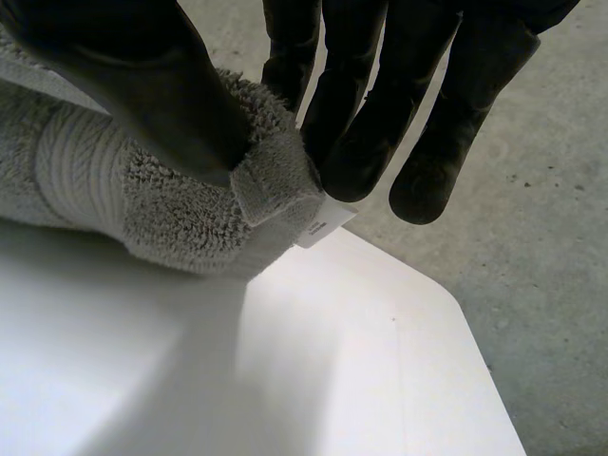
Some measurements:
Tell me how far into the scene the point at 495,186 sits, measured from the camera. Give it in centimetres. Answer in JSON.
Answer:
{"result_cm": 58.5}
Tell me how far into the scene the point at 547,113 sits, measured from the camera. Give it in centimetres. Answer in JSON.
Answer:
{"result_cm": 54.2}
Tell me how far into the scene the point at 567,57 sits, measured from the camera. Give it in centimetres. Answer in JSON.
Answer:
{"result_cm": 51.8}
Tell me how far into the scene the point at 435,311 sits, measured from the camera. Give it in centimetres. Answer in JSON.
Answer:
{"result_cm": 51.5}
